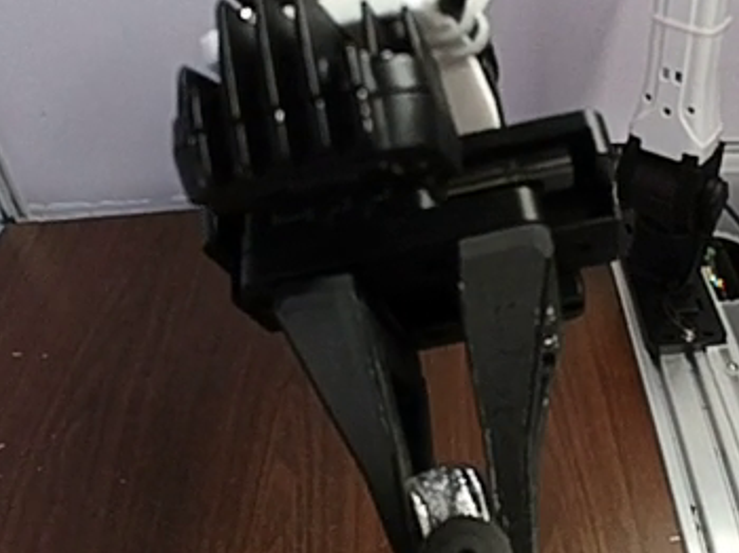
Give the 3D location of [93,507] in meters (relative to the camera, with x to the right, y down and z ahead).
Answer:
(-0.216, 0.177, 0.505)

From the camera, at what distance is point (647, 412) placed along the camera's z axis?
1.647 ft

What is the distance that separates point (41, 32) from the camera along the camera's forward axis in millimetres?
717

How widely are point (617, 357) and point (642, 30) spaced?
0.351 meters

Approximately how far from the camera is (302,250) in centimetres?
15.9

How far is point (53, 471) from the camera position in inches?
21.08

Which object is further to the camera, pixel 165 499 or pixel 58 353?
pixel 58 353

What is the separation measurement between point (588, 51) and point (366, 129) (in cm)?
67.8

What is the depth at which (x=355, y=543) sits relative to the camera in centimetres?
46.1

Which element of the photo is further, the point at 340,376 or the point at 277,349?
the point at 277,349

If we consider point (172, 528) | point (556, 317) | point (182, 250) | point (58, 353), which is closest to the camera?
point (556, 317)

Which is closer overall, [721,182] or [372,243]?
[372,243]

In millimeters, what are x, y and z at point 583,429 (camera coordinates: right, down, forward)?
(157, 115, 502)

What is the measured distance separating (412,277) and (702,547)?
37.1 cm

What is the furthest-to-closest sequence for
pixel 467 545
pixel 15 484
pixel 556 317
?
1. pixel 15 484
2. pixel 556 317
3. pixel 467 545

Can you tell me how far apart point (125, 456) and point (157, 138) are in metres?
0.393

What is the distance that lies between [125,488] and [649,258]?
470 mm

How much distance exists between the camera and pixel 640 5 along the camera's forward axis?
645 mm

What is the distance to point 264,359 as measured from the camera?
0.600 meters

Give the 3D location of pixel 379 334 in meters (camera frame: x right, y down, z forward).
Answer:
(0.002, 0.013, 0.159)

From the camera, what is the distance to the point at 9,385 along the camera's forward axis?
2.020ft

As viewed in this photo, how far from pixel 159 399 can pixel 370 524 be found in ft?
0.718

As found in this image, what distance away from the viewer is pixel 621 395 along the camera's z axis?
0.518 m
